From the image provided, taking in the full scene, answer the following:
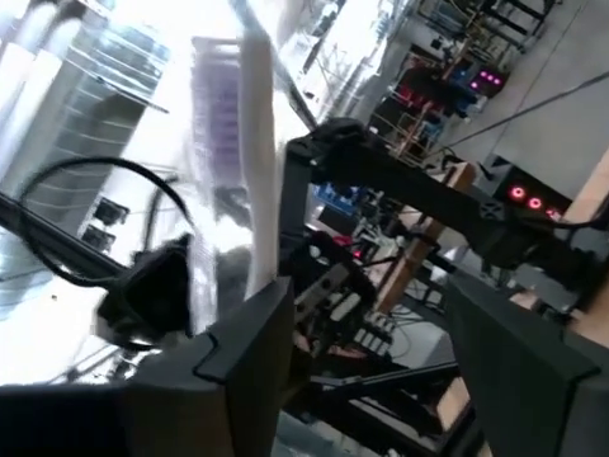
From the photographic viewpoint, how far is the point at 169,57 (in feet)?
8.948

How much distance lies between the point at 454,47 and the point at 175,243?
5959 millimetres

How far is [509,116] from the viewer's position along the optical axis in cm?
458.2

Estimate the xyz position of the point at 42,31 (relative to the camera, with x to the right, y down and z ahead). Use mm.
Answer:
(-1207, -913, 1979)

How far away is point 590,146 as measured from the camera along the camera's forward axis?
99.43 inches

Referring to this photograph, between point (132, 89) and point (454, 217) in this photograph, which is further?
point (132, 89)

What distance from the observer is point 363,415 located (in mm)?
605

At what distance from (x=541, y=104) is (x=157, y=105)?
350.2 cm

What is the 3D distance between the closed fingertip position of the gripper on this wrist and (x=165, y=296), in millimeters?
191

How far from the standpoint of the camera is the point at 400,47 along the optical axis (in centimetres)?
523.5

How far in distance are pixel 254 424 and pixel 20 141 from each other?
8.197 feet

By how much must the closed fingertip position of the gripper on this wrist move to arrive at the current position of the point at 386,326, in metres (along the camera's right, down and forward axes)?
(0.380, 0.459, 1.872)

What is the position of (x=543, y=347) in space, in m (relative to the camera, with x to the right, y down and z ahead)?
(0.040, 0.020, 0.065)

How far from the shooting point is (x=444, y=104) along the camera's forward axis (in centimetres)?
548.9

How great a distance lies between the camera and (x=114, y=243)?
3.934 metres

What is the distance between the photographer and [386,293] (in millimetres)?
1838

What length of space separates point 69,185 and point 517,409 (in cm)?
290.8

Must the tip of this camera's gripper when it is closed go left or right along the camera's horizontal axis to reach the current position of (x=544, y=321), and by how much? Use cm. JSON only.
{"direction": "right", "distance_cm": 2.7}

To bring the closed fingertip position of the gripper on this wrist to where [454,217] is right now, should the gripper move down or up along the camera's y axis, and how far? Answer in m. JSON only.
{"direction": "up", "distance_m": 0.032}

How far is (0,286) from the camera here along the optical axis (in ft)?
8.500

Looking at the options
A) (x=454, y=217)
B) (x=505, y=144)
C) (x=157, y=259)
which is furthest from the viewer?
(x=505, y=144)

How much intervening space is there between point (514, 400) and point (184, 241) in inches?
8.58

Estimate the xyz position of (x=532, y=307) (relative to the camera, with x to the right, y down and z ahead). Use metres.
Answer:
(0.351, 0.122, 0.607)

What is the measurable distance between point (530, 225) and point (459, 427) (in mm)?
336

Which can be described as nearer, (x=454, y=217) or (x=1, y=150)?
(x=454, y=217)

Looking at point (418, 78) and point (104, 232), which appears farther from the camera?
point (418, 78)

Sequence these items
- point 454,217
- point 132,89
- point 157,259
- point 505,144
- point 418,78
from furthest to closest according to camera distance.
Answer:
point 418,78 > point 505,144 > point 132,89 > point 454,217 > point 157,259
